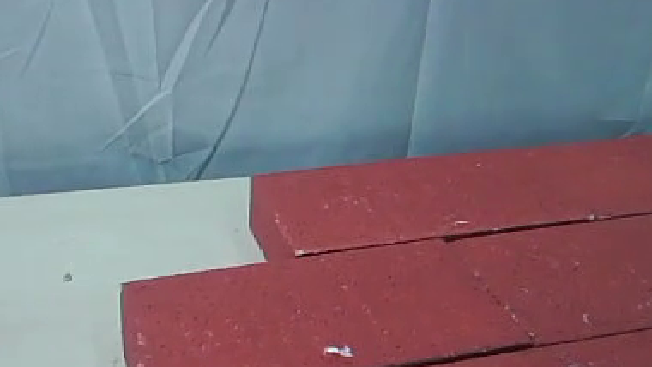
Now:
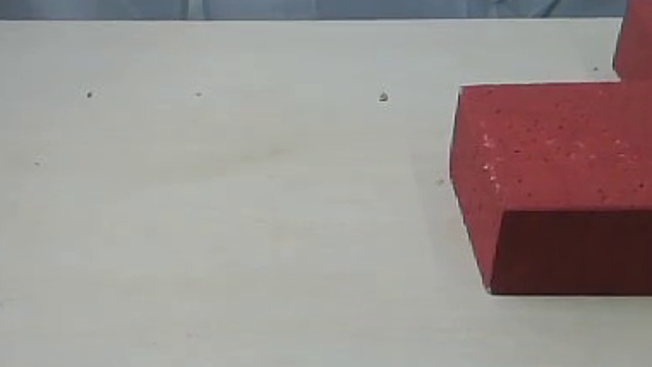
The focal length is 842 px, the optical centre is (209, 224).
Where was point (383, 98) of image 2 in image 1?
[67, 278]
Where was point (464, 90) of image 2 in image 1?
[123, 286]
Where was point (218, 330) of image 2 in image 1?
out of view
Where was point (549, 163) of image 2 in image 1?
[186, 356]
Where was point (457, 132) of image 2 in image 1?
[123, 321]
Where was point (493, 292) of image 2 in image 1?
out of view
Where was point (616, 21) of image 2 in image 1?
[253, 179]
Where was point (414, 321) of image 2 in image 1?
out of view
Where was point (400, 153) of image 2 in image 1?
[83, 335]
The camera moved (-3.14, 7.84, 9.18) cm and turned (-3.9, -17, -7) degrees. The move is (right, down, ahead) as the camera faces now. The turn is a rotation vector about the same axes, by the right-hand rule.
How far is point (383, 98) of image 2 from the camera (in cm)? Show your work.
Match in image 1: (67, 278)
Lens distortion: small
Without the rotation = (67, 278) rotated by (3.9, 17, 7) degrees = (316, 218)
Shift in y = 218 - 98 = 120 px
Pixels from centre = 218 - 224 = -6 px
Depth = (focal length * move down - pixels from centre * move ahead) / shift = (842 * 7.84 - (-6) * 9.18) / 120 = (6601.28 - (-55.08)) / 120 = 6656.36 / 120 = 55.5 cm
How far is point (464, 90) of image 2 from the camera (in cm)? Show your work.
Match in image 1: (123, 286)
Lens distortion: small
Without the rotation = (123, 286) rotated by (3.9, 17, 7) degrees = (371, 233)
Shift in y = 233 - 90 = 143 px
Pixels from centre = 233 - 224 = 9 px
Depth = (focal length * move down - pixels from centre * move ahead) / shift = (842 * 7.84 - 9 * 9.18) / 143 = (6601.28 - 82.62) / 143 = 6518.66 / 143 = 45.6 cm
